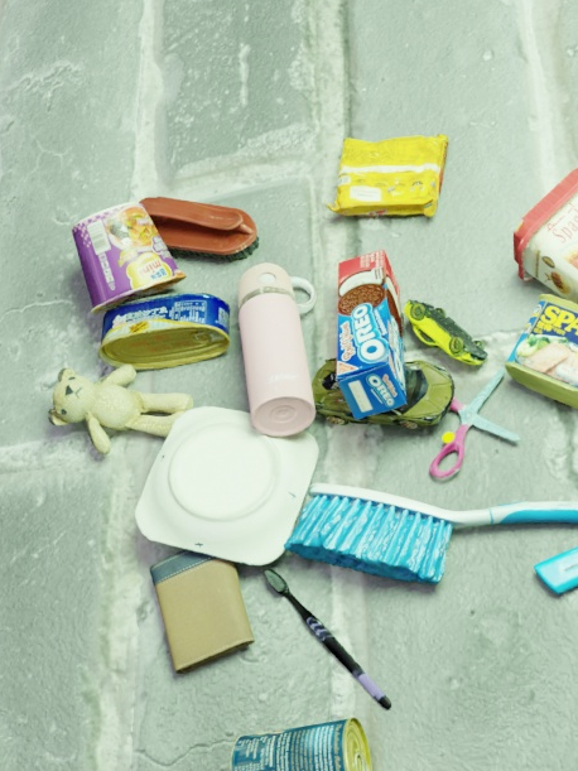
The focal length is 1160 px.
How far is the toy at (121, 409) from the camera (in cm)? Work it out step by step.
Edge pixels: (51, 406), (192, 405)
Real span ≈ 15.3 cm
Span in the image = √((192 − 51)² + (406 − 405)²) = 141 px
Distance from the camera = focal length × real span / span in the image = 1160 × 15.3 / 141 = 125.9 cm
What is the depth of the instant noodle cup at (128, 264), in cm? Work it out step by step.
Edge pixels: (92, 305), (184, 273)
Real span ≈ 10.9 cm
Span in the image = √((184 − 92)² + (305 − 273)²) = 97 px
Distance from the camera = focal length × real span / span in the image = 1160 × 10.9 / 97 = 130.4 cm
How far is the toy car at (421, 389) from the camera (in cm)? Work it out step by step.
Edge pixels: (312, 392), (454, 395)
Real span ≈ 14.4 cm
Span in the image = √((454 − 312)² + (395 − 392)²) = 142 px
Distance from the camera = focal length × real span / span in the image = 1160 × 14.4 / 142 = 117.6 cm
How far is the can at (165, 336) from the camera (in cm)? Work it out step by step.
Edge pixels: (101, 338), (229, 324)
Real span ≈ 14.1 cm
Span in the image = √((229 − 101)² + (338 − 324)²) = 129 px
Distance from the camera = focal length × real span / span in the image = 1160 × 14.1 / 129 = 126.8 cm
